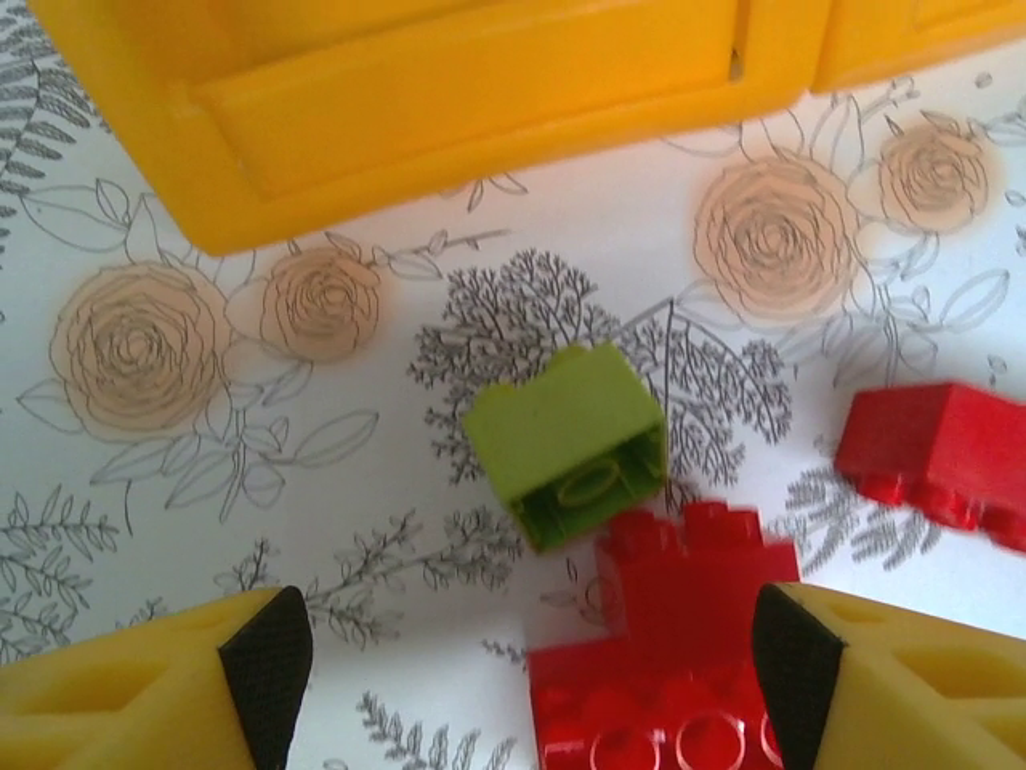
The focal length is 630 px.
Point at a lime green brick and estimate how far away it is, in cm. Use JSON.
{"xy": [568, 441], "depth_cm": 11.1}
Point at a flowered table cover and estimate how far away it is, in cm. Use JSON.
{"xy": [236, 424], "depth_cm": 13.9}
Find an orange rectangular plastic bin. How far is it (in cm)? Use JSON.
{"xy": [276, 119], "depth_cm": 10.2}
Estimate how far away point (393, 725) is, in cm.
13.4
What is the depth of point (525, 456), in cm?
11.3
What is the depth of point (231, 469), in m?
0.138
